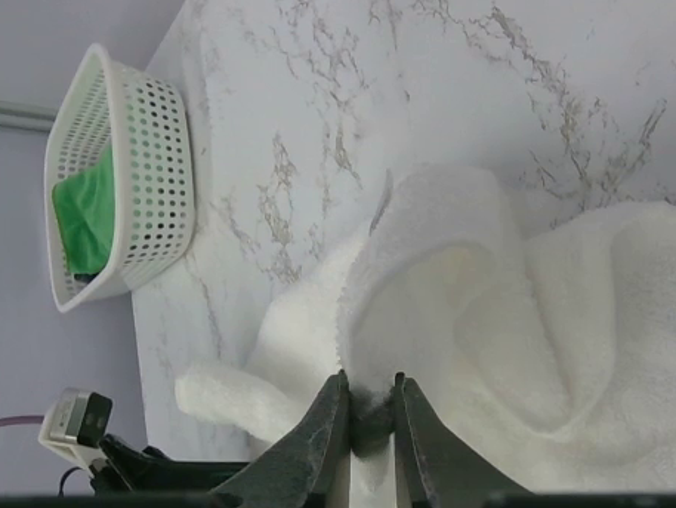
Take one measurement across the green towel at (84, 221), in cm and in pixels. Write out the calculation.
Actual span ≈ 13.6 cm
Endpoints: (82, 172), (87, 272)
Span in pixels = √((87 − 82)² + (272 − 172)²) = 100 px
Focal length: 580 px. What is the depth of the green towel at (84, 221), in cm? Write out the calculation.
Distance from the camera = focal length × actual span ÷ span in pixels = 580 × 13.6 ÷ 100 = 78.9 cm
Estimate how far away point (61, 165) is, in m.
0.78
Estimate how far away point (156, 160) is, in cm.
56.4
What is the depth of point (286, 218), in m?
0.47
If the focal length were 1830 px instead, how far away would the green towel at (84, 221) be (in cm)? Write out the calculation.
Distance from the camera = focal length × actual span ÷ span in pixels = 1830 × 13.6 ÷ 100 = 248.9 cm
